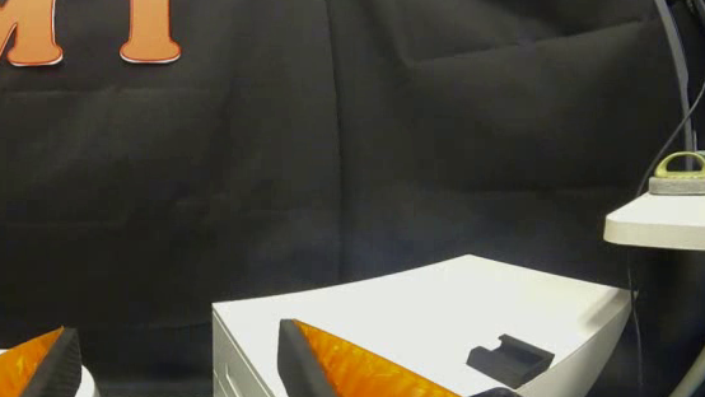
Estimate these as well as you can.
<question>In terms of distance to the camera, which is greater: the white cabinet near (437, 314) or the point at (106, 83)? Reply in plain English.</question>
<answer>Measured from the camera, the farther of the white cabinet near (437, 314) and the point at (106, 83) is the point at (106, 83).</answer>
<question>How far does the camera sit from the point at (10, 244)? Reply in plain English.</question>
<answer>From the lens, the point at (10, 244) is about 951 millimetres away.</answer>
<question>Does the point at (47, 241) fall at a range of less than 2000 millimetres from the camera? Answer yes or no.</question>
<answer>yes</answer>
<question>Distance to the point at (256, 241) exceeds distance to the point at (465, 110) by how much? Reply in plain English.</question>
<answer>Taking the point at (465, 110) as the reference, the point at (256, 241) is farther away by 253 millimetres.</answer>
